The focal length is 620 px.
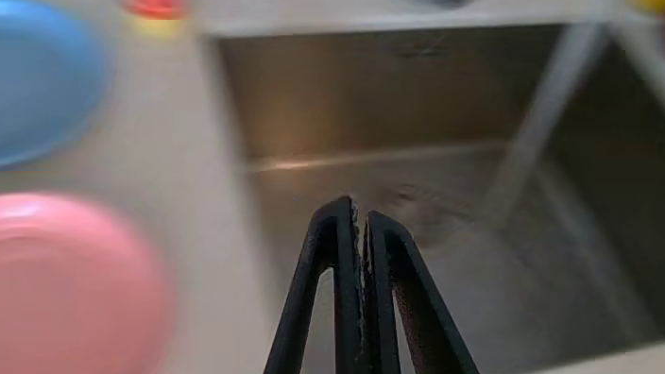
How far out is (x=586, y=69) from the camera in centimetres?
85.1

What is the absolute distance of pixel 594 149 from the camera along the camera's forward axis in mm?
846

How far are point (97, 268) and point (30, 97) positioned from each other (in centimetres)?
19.5

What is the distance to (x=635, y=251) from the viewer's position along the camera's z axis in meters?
0.783

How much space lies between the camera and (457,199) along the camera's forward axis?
2.762 ft

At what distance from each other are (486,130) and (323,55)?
300 millimetres

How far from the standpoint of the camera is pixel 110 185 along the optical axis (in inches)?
19.38

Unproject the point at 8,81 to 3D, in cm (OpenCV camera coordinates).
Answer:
(-29.1, -9.4, 54.2)

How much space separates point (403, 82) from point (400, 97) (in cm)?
2.4

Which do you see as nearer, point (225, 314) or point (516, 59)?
point (225, 314)

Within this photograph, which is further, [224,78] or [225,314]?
[224,78]

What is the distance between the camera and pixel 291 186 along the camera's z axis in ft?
2.622

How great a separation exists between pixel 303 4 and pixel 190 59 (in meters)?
0.161

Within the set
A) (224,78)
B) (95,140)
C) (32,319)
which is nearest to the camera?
(32,319)

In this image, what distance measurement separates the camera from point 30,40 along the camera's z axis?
0.573 meters

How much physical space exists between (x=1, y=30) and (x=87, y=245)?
0.268m

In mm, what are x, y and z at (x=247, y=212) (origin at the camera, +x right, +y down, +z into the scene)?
(-71, 21, 503)

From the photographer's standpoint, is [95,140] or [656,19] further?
[656,19]

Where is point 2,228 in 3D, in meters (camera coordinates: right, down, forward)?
(-0.241, 0.030, 0.431)

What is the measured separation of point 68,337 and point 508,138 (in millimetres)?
702

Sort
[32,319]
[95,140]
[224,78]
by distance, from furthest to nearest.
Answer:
[224,78] > [95,140] > [32,319]

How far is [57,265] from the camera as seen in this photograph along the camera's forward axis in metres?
0.432

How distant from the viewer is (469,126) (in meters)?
0.879
